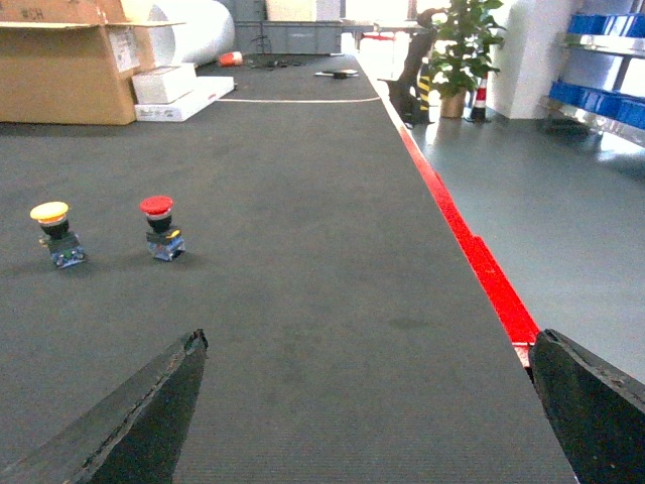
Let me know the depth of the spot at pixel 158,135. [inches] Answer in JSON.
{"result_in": 40.4}
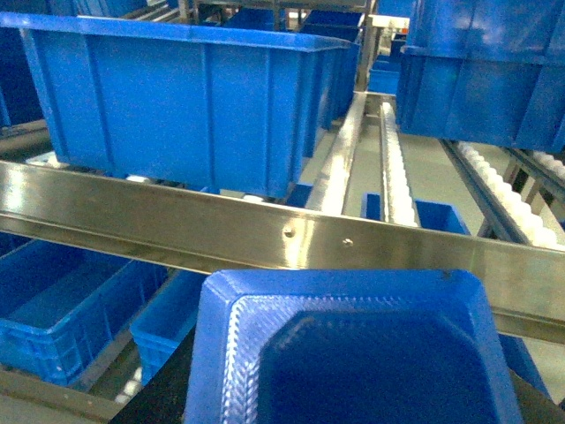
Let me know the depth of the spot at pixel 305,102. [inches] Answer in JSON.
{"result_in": 14.2}
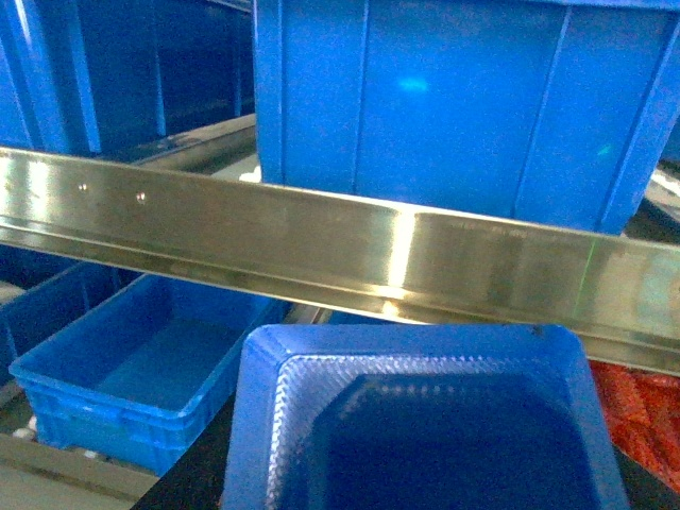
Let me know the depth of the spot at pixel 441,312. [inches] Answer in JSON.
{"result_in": 13.1}
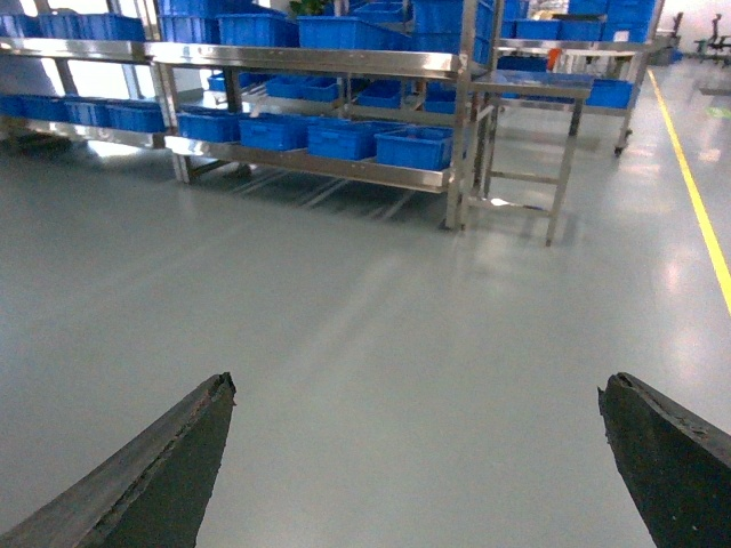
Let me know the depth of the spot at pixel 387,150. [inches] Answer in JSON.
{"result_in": 93.8}
